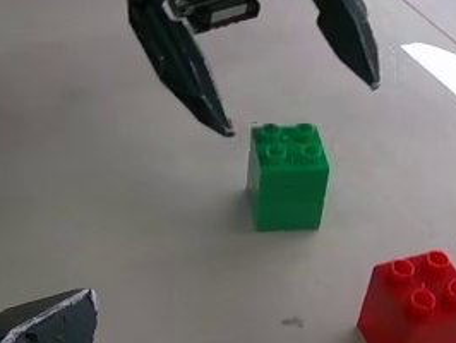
Input: If the red toy block located at (419, 311) got shoved away from the green cube located at (290, 168), would it move to the right from the camera's view?
Output: yes
Input: Suppose the robot is aiming for the red toy block located at (419, 311) but is positioned above the green cube located at (290, 168) by mistake. To fix this, should it move left or right?
Output: right
